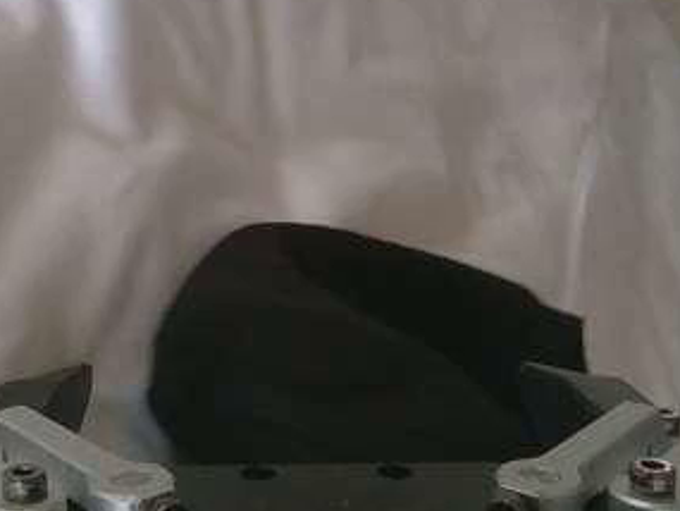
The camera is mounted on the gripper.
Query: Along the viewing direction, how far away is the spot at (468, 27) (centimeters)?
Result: 58.9 cm.
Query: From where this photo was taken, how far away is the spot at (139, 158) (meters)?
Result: 0.261 m.
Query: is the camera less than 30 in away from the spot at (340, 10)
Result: Yes.
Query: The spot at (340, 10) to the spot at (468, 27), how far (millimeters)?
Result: 192 mm.
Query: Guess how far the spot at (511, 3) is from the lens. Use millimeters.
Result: 685 mm.
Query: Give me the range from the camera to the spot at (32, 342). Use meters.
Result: 0.203 m.
